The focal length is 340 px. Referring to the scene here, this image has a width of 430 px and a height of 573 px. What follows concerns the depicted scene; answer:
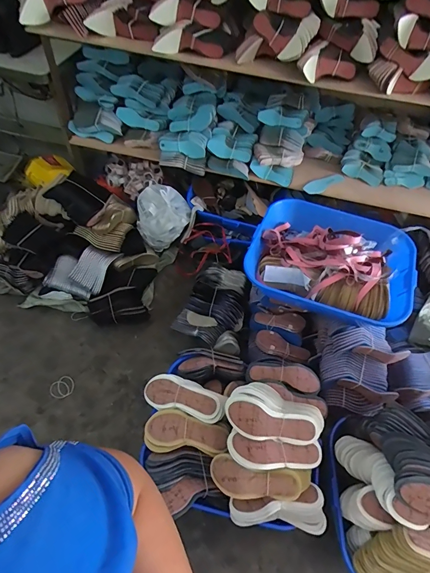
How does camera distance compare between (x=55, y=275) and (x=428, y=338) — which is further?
(x=55, y=275)

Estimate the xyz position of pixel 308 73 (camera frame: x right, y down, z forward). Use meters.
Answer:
(0.336, -0.768, 1.224)

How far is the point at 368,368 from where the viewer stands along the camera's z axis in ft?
4.260

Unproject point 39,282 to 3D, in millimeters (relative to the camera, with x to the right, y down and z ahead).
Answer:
(-835, -19, 1616)

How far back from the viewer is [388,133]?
5.659 feet

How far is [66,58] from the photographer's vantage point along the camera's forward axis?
1746 mm

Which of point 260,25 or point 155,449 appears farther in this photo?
point 260,25

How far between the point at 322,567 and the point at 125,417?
86.9cm

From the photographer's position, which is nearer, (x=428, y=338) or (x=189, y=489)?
(x=189, y=489)

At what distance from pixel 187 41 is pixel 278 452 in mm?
1522

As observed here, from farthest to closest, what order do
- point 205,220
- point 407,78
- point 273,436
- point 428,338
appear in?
point 205,220, point 428,338, point 407,78, point 273,436

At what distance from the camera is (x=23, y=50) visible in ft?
5.423

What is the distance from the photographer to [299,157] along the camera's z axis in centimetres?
162.6

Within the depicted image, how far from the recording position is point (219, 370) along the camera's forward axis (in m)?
1.340

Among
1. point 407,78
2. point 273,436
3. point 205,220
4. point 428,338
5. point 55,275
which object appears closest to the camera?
point 273,436

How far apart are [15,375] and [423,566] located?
1581 millimetres

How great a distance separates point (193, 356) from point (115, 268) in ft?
2.154

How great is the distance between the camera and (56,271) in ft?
5.320

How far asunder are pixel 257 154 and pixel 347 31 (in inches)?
22.05

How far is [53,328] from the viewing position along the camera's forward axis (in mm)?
1604

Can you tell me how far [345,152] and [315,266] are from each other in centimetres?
81.1

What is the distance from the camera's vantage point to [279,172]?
5.380 feet

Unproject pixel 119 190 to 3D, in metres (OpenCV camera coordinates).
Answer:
(-0.565, -0.570, 2.016)
